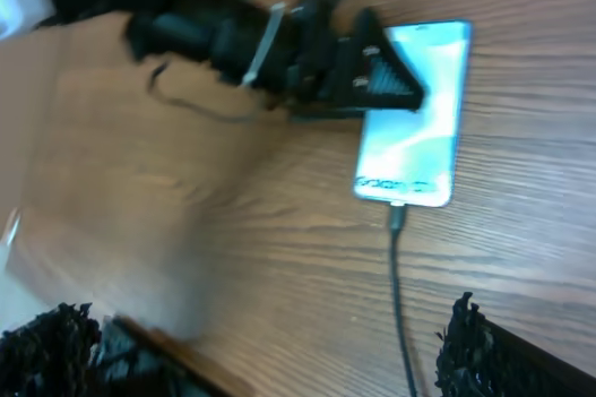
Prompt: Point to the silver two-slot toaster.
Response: Not found.

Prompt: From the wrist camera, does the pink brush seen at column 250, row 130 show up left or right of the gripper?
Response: Not in this picture.

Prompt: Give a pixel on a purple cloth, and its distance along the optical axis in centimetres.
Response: Not visible.

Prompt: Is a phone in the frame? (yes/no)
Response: Yes.

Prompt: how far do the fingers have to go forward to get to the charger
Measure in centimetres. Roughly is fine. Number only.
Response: 17

